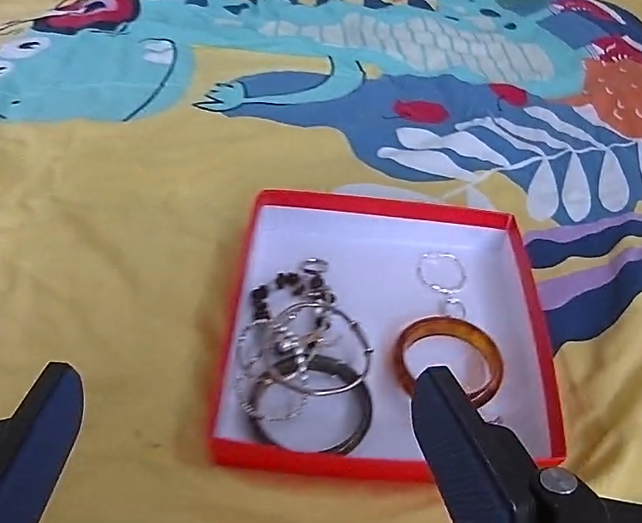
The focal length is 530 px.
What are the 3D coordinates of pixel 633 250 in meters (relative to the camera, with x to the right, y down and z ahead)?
(0.285, -0.006, 0.418)

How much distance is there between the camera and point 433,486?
0.28 meters

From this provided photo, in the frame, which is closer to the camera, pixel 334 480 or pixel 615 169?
pixel 334 480

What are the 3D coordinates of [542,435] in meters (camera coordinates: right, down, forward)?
(0.138, 0.106, 0.293)

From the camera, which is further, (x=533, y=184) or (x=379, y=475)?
(x=533, y=184)

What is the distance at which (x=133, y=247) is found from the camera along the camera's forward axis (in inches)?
15.72

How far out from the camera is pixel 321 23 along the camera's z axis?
75.5cm

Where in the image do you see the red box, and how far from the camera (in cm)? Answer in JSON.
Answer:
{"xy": [386, 248], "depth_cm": 41.6}

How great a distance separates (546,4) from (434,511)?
89.4 centimetres

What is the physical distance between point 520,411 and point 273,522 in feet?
0.55

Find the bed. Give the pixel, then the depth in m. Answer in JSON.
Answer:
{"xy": [63, 230], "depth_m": 0.407}

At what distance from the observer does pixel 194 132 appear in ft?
1.69

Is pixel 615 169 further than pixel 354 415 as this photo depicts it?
Yes

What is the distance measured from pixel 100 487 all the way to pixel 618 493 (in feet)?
1.00

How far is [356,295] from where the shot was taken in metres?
0.38

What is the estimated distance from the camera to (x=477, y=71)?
0.67m

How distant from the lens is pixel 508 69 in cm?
68.9

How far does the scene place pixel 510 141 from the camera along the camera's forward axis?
540 mm

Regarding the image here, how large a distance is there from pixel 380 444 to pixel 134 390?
0.15 m
